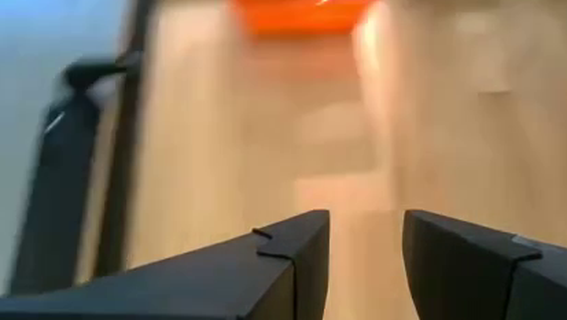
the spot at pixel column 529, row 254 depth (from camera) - 6.3 centimeters
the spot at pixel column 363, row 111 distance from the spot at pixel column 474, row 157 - 12.2 centimeters
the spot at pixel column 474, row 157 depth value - 43.0 centimeters
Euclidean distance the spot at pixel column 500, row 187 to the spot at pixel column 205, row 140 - 29.7 centimeters
